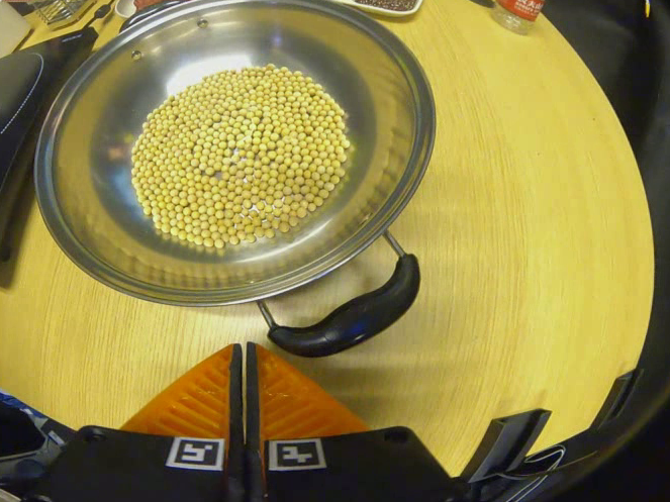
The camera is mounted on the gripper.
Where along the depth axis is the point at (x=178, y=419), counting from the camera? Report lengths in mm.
81 millimetres.
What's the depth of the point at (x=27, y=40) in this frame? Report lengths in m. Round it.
0.27 metres.
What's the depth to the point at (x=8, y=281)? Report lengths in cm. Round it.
19 centimetres.
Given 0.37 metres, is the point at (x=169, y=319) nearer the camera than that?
Yes.
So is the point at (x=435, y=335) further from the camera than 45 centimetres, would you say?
No.
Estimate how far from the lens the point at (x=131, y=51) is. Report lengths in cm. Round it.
17 centimetres.
